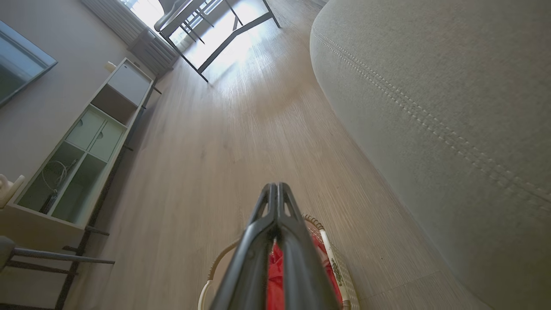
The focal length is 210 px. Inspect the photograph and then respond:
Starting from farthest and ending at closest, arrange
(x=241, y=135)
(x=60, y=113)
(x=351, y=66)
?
(x=60, y=113), (x=241, y=135), (x=351, y=66)

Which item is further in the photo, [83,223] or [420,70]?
[83,223]

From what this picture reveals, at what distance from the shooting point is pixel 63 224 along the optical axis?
1.176 meters

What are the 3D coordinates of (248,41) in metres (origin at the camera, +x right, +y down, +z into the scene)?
(-0.212, -0.894, 1.672)

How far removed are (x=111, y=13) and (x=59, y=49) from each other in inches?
40.64

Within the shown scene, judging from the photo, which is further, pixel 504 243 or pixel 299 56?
pixel 299 56

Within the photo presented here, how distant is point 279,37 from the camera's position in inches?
52.99

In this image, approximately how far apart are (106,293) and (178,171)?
26.10 inches

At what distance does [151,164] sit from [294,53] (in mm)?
1217

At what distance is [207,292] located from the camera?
1.408 ft

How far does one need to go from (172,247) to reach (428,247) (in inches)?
33.96

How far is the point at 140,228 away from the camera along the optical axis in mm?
1114

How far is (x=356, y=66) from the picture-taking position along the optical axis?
0.266 m

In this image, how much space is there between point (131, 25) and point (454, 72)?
12.653 feet

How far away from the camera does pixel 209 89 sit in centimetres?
161.0

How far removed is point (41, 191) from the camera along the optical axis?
1281 millimetres

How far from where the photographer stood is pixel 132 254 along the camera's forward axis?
101.8 centimetres

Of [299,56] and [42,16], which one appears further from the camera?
[42,16]

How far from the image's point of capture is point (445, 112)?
0.567 ft

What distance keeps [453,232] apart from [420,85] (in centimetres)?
15.0

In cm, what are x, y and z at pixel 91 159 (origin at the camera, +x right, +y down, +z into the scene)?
(-129.9, 3.7, 147.0)

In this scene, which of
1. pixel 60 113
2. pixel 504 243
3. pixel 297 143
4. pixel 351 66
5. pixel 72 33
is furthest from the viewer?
pixel 72 33

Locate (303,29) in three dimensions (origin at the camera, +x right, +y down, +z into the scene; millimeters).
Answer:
(166, -720, 1214)
